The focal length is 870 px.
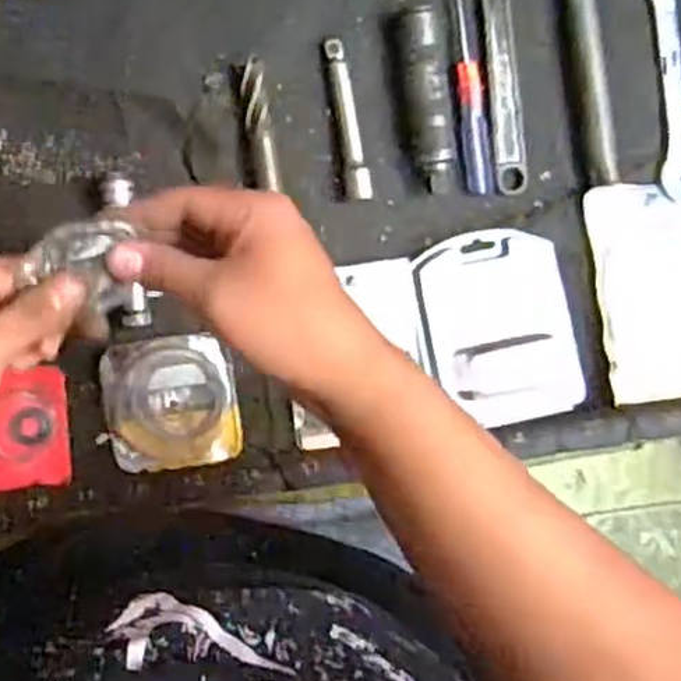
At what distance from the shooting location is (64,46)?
58.4 centimetres

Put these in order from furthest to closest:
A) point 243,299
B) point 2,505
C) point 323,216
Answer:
point 323,216
point 2,505
point 243,299

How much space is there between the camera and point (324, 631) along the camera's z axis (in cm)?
38.2

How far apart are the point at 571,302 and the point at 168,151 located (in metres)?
0.32

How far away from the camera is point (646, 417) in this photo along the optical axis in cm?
69.2

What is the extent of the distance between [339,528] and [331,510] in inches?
0.51

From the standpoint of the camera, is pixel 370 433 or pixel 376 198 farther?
pixel 376 198

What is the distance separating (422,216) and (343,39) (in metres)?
0.14

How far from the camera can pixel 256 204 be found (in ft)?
1.33

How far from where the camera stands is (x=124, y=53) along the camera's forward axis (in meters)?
0.59

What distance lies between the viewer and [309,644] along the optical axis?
0.37m

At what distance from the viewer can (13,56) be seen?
0.58m

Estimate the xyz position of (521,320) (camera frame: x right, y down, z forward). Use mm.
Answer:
(127, -18, 665)

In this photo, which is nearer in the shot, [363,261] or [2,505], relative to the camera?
[2,505]

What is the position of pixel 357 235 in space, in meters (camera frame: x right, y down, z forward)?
(0.010, -0.080, 0.645)

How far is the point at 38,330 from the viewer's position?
389 millimetres

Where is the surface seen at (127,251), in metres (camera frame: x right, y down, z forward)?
(-0.100, -0.042, 0.392)

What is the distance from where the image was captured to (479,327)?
0.66m

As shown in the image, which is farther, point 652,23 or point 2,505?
point 652,23

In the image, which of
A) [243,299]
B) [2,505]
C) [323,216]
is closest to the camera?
[243,299]

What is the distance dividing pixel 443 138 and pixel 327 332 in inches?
11.40

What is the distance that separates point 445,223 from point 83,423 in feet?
0.99

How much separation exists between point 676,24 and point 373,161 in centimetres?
25.7
